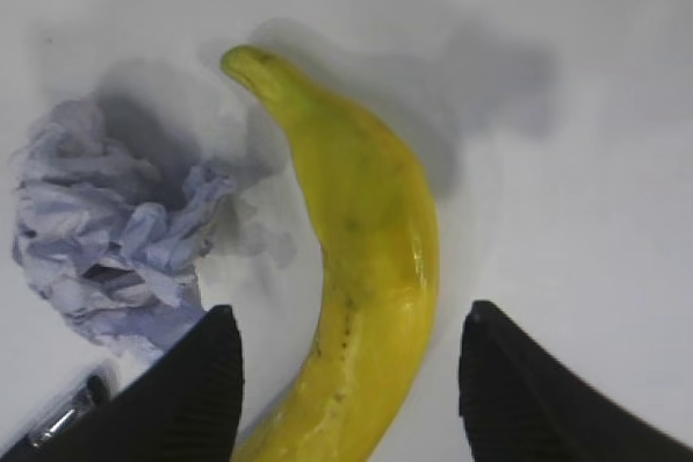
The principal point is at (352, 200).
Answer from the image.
**Give the vector from the gripper fingertips to the banana in centimeters, in the camera frame with x forward, y left, z up.**
(2.8, -0.4, 3.1)

